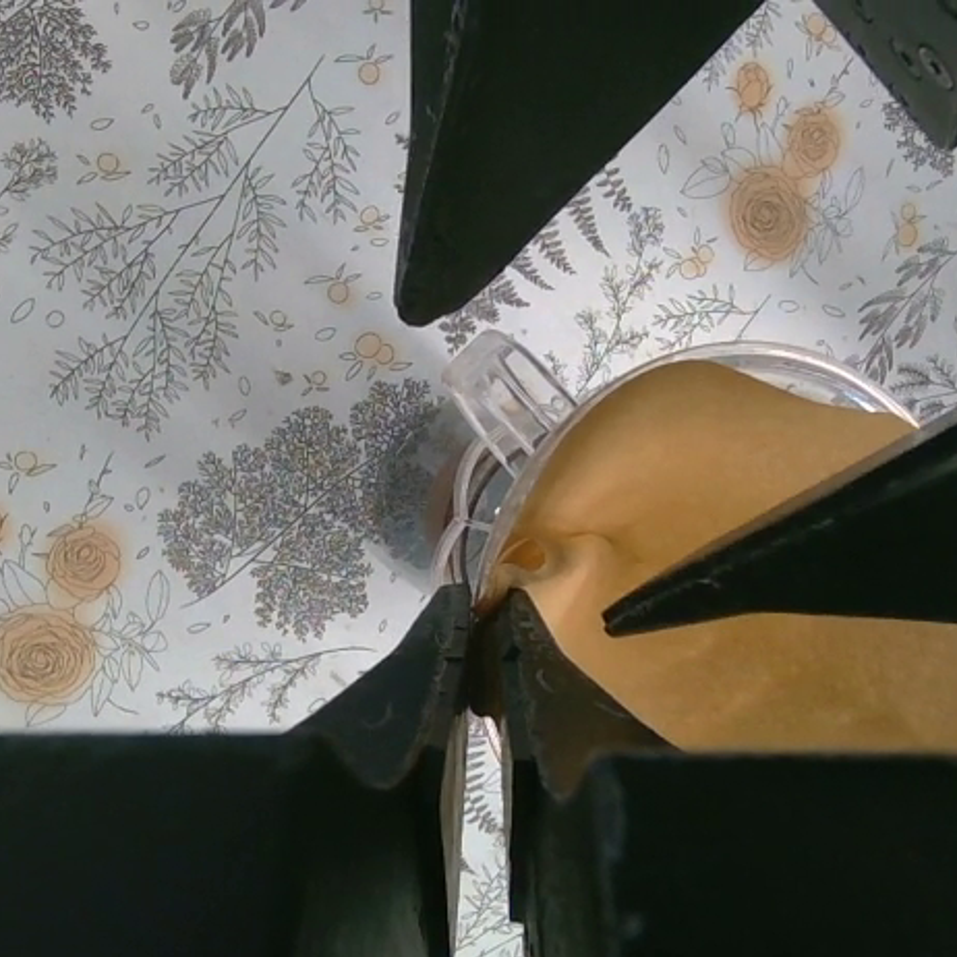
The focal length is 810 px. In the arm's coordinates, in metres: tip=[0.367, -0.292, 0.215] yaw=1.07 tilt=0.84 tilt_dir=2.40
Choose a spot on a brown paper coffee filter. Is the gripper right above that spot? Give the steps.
Brown paper coffee filter: pixel (692, 446)
Where the gripper would land: (481, 609)
Error right in the image ≈ 0.039 m
Error up in the image ≈ 0.031 m
Image right, in the arm's axes = (cos(yaw), sin(yaw)) = (cos(1.07), sin(1.07)) = (0.480, 0.877)
Image up, in the arm's axes = (-sin(yaw), cos(yaw)) = (-0.877, 0.480)
Move = error right × image right + error up × image up = 0.039 × (0.480, 0.877) + 0.031 × (-0.877, 0.480) = (-0.008, 0.049) m
New position = tip + move = (0.367, -0.292) + (-0.008, 0.049) = (0.359, -0.243) m
Length of the move = √((-0.008)² + 0.049²) = 0.050 m
Lined up (within 0.02 m)? 0.050 ≥ 0.02, so no
